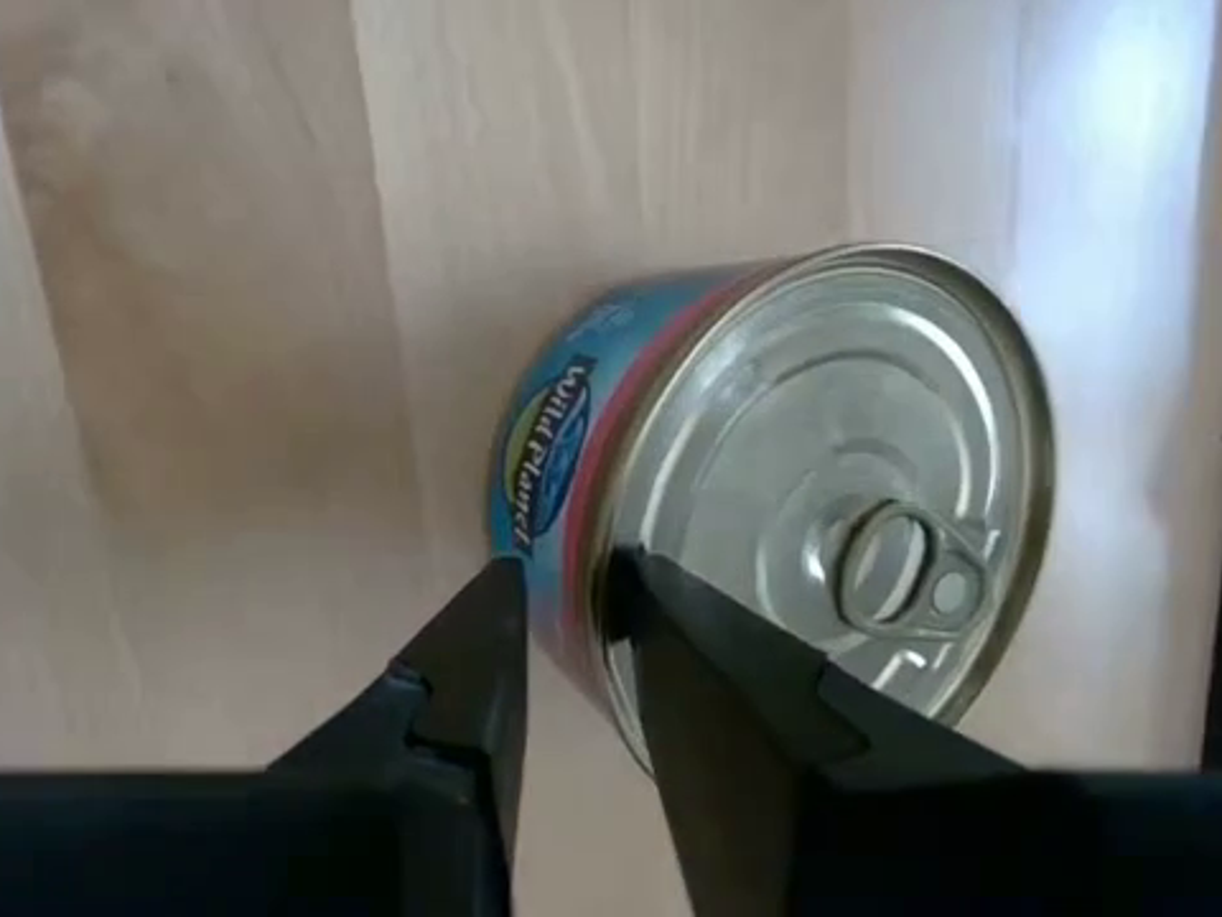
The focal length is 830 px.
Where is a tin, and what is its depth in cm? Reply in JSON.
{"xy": [777, 421], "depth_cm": 11.0}
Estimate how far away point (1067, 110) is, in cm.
16.8
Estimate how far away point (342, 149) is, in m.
0.116
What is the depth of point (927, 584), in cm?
12.0
